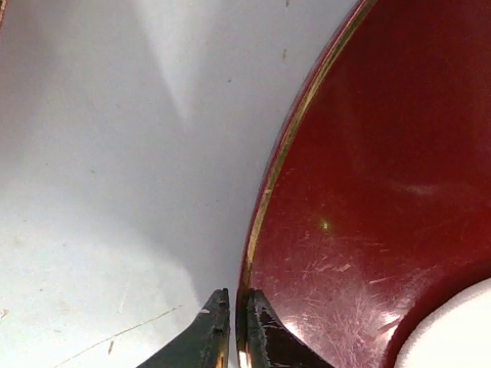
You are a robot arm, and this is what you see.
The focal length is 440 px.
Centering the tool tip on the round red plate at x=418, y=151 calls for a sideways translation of 6.2 cm right.
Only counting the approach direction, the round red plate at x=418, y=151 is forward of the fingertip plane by 3.7 cm.
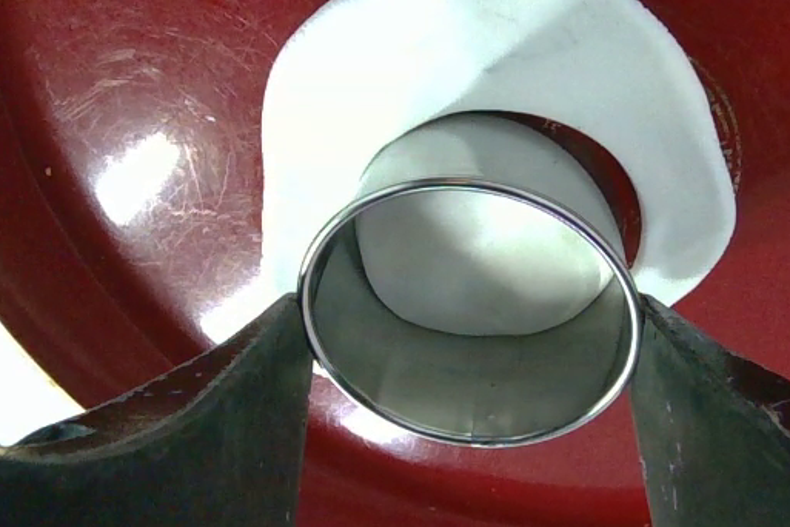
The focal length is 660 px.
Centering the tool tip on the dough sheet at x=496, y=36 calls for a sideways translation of 0.4 cm right.
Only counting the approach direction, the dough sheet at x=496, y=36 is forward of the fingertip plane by 3.3 cm.
